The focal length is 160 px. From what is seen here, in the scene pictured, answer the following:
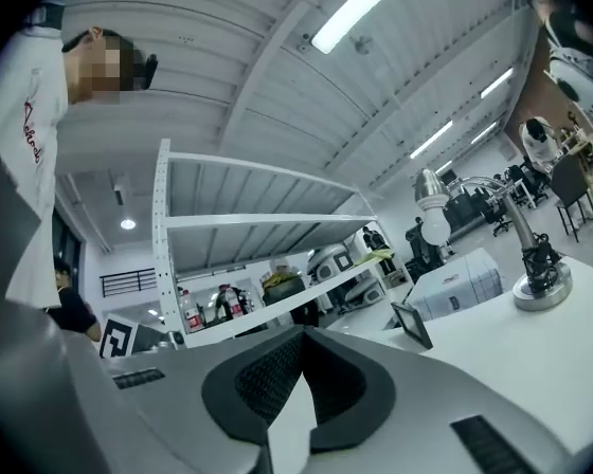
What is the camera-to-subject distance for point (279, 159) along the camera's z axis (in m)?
2.322

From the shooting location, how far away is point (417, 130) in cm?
258.6

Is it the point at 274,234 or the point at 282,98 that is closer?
the point at 274,234

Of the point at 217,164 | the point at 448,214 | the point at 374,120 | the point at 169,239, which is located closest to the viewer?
the point at 169,239

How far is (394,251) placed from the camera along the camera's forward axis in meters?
1.516

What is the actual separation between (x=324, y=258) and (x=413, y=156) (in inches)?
128.99

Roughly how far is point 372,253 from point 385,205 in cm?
418.3

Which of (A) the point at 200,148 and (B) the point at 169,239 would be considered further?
(A) the point at 200,148

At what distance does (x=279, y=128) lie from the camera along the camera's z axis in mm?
1845

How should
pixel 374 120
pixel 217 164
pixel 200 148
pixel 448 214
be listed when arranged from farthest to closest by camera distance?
pixel 448 214
pixel 374 120
pixel 200 148
pixel 217 164

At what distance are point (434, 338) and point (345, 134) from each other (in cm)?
283.4

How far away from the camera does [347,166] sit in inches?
122.38

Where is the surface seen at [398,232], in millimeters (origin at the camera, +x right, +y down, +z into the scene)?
(3181, -171, 4440)

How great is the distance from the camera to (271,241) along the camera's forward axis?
3.759ft

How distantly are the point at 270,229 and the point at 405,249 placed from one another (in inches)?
191.46

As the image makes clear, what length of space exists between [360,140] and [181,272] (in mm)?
2895

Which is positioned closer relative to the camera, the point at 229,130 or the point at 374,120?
the point at 229,130

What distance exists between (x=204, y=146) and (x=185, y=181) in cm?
115.1

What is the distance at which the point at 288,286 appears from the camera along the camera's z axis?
103.6 centimetres

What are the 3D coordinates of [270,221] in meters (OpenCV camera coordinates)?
(-0.130, -0.077, 0.797)

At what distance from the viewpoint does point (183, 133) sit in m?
1.372

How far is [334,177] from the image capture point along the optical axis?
323.2cm

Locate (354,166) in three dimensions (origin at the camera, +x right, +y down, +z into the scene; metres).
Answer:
(1.230, -1.535, 3.181)
